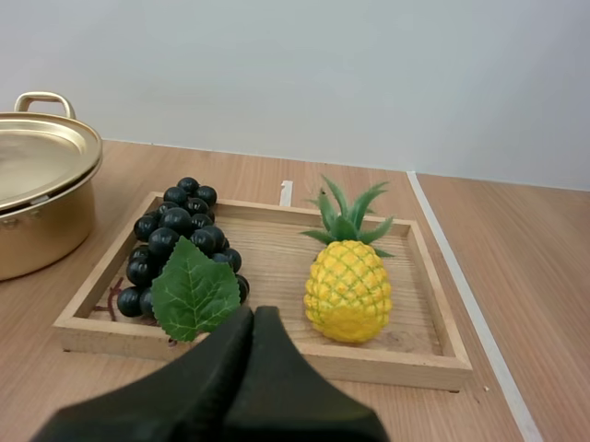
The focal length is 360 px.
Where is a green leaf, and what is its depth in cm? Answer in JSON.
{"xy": [195, 292], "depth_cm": 22.1}
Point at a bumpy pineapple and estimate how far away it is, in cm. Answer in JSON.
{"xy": [347, 299], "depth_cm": 21.5}
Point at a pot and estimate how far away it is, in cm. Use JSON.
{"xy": [50, 152], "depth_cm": 28.9}
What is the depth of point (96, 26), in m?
0.395
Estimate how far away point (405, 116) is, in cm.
44.4
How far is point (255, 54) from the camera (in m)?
0.408
